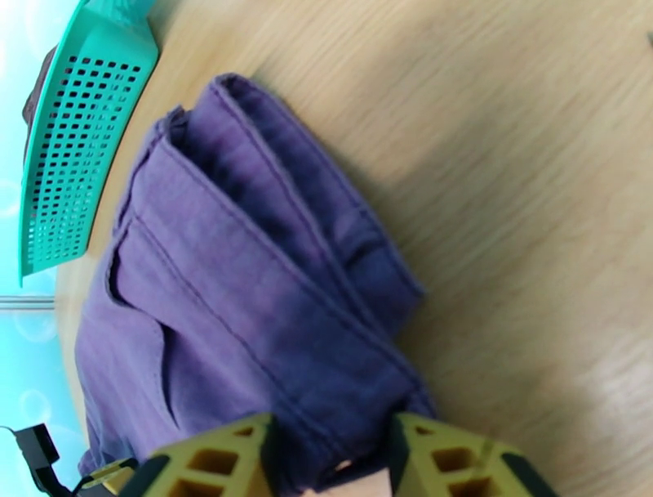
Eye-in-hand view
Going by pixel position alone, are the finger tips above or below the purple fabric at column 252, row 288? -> Below
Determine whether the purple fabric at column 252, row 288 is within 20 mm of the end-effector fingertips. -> No
